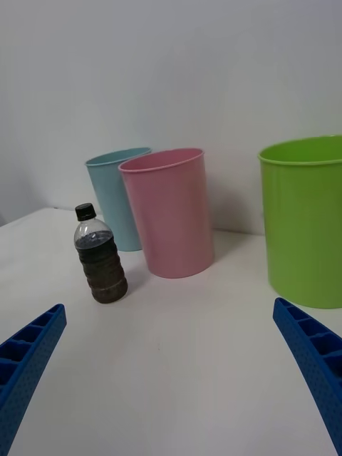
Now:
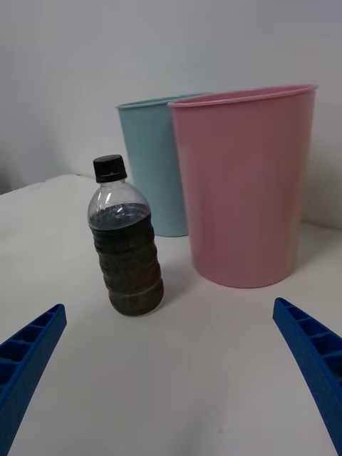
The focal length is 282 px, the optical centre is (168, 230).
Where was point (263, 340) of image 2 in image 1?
[187, 304]
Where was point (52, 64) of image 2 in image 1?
[27, 121]
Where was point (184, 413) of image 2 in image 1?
[140, 345]
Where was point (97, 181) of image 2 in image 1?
[78, 220]
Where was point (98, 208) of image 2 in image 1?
[80, 236]
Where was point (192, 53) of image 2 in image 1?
[136, 119]
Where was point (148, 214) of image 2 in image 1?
[111, 237]
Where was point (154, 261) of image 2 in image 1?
[118, 266]
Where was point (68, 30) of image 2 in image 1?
[40, 98]
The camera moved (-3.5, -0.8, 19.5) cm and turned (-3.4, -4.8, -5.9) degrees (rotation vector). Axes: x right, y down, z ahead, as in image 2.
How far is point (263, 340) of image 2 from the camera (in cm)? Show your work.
Match in image 1: (187, 304)
Lens distortion: small
Corrected for the turn = (187, 304) rotated by (3.4, 4.8, 5.9) degrees = (204, 290)
Parallax in x = 204 - 263 = -59 px
Pixels from centre = 204 - 168 = 36 px
Depth = (focal length * move right - pixels from centre * move ahead) / parallax = (282 * (-3.5) - 36 * 19.5) / (-59) = (-987 - 702) / (-59) = -1689 / (-59) = 28.6 cm
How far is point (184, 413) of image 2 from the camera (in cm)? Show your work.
Match in image 1: (140, 345)
Lens distortion: too large to triangulate
Depth ≈ 22.8 cm
